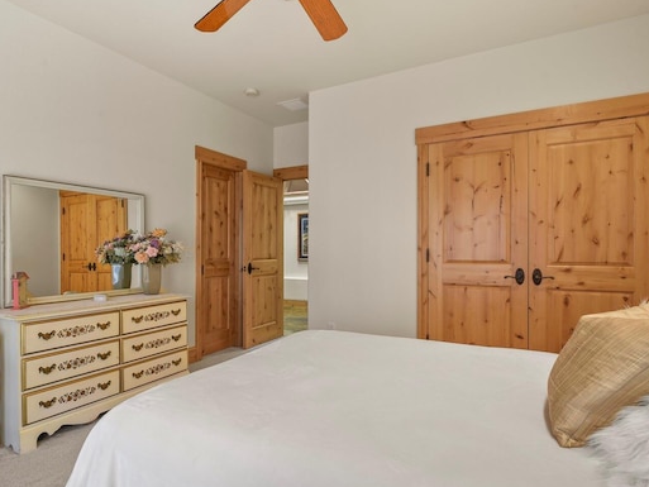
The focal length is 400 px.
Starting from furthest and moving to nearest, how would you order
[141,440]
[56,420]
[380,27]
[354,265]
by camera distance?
[354,265]
[380,27]
[56,420]
[141,440]

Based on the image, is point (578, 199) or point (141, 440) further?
point (578, 199)

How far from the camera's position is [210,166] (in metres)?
4.42

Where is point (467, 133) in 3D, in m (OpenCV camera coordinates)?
(1.21, -0.95, 3.56)

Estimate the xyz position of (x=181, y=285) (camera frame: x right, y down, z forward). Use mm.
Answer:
(-1437, 417, 3913)

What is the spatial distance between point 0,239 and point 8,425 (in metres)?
1.15

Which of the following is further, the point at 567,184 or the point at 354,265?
the point at 354,265

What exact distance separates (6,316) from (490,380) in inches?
98.4

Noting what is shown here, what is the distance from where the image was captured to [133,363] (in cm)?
282

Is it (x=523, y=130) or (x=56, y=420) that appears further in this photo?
(x=523, y=130)

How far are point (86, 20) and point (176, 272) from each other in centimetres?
219

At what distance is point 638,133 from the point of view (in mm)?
3077

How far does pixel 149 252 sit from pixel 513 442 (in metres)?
2.88

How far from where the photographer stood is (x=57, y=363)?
7.61 feet

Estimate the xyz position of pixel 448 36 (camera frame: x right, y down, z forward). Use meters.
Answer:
(0.95, -1.61, 3.21)

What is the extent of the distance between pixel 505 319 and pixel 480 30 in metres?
2.28

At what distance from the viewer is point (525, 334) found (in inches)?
133

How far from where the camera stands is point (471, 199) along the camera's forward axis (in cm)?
356

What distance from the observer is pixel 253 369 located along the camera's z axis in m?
1.59

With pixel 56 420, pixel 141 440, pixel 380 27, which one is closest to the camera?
pixel 141 440

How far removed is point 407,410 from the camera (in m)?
1.22

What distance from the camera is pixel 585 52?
10.5 ft

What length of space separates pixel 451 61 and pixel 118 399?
12.5ft
